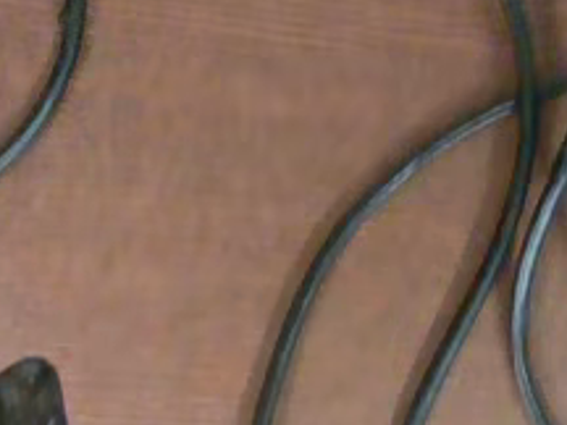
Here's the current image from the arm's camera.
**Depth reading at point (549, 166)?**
25.2 cm

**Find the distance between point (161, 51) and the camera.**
26.1 cm

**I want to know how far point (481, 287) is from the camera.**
25.1 cm

